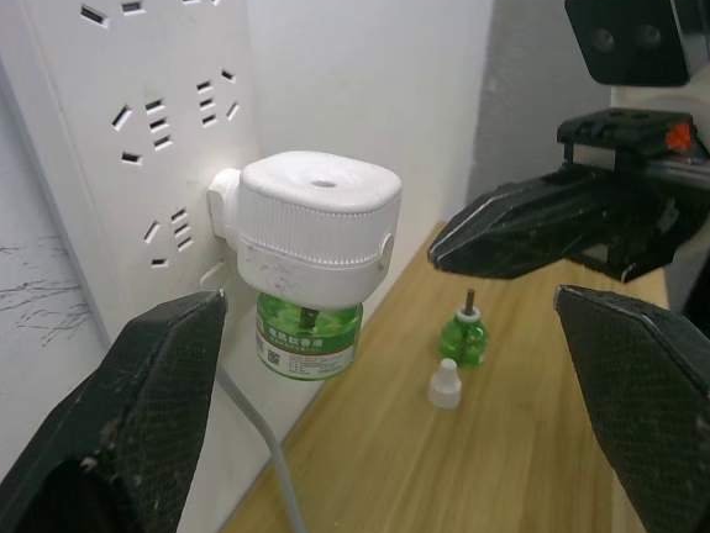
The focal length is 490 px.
distance camera to the heater at 317,220	15.6 centimetres
the white cap at 445,388 distance to camera	40.4 centimetres
direct distance the white cap at 445,388–the green liquid bottle at 308,330	24.9 centimetres
the green liquid bottle at 308,330 distance from lens	18.6 centimetres
depth separation the spot at pixel 679,449 to the spot at pixel 394,327	42.3 centimetres
nearest pick (the spot at pixel 610,141, the spot at pixel 480,415)	The spot at pixel 610,141
distance the spot at pixel 610,141 to the heater at 317,220	10.2 centimetres
